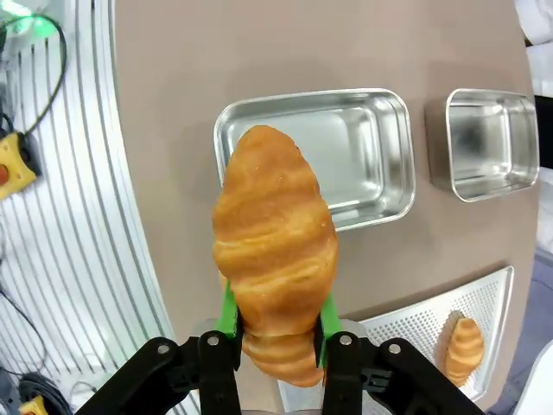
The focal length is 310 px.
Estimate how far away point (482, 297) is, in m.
0.413
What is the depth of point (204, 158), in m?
0.308
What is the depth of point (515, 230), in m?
0.402
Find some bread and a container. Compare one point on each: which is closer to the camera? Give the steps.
Bread: pixel (275, 251), depth ~ 11.4 cm
Container: pixel (480, 130), depth ~ 35.4 cm
Comparison: 11.4 < 35.4
Closer to the camera: bread
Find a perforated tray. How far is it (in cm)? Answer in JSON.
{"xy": [425, 323], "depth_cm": 39.9}
